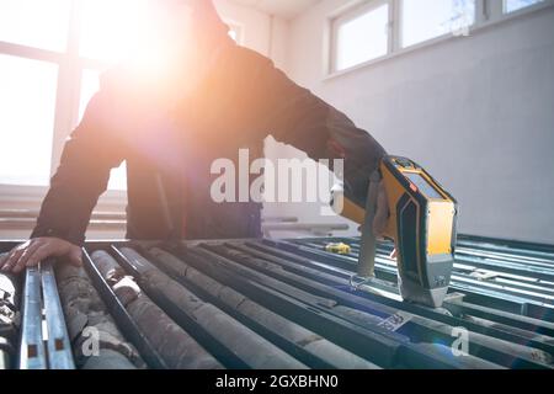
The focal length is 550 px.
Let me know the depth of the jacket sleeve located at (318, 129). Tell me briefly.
That's 49.5in.
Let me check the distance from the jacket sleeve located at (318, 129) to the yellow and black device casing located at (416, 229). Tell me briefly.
It's about 16.8in.
